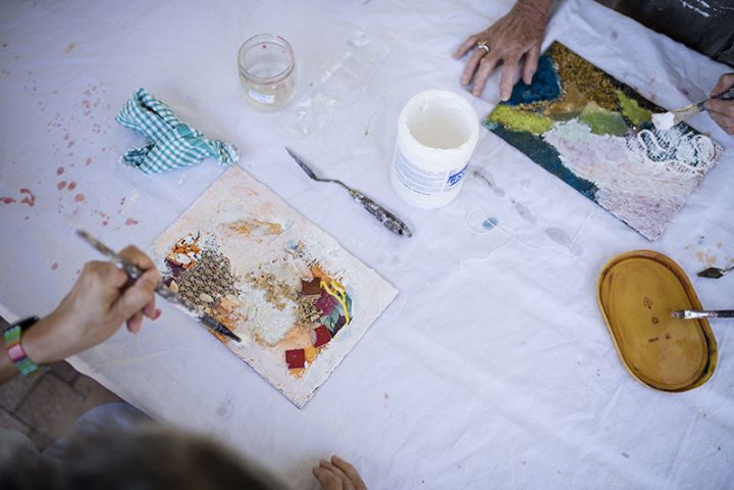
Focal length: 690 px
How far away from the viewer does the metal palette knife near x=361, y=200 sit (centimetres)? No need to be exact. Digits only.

93

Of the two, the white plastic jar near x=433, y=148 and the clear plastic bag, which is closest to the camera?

white plastic jar

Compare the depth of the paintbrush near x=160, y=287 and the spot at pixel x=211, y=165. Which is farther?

spot at pixel x=211, y=165

